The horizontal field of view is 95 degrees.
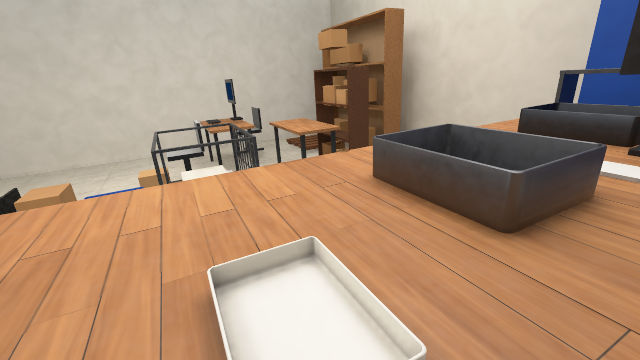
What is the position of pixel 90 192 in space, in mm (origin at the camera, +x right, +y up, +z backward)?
(-3291, -179, -4186)

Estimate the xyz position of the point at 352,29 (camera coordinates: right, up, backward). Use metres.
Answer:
(0.631, 2.924, -5.672)

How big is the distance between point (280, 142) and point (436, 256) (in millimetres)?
6193

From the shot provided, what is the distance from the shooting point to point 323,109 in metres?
4.763

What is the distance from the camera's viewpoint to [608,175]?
1.143 metres

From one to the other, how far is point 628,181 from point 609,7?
2.159m

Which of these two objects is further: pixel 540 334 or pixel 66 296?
pixel 66 296

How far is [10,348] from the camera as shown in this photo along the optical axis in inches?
20.98

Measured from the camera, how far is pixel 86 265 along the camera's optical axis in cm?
77.1

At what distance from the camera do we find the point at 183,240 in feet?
2.840

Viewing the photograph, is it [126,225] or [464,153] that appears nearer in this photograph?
[126,225]

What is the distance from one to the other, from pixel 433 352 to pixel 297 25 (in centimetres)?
730.7

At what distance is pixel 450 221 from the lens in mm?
883

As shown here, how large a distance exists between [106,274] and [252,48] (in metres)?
6.508

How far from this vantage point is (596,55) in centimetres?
243.6

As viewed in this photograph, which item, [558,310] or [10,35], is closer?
[558,310]

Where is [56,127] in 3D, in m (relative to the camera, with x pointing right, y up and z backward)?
(-4.731, 0.943, -5.242)

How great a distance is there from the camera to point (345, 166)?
1470 mm

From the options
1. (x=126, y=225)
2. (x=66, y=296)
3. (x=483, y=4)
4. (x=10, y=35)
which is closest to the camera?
(x=66, y=296)

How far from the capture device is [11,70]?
15.710ft

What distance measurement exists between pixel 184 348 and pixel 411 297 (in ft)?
1.431

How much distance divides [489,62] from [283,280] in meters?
4.322

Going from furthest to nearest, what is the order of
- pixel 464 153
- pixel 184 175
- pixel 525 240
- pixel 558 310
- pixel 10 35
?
pixel 10 35 > pixel 184 175 > pixel 464 153 > pixel 525 240 > pixel 558 310
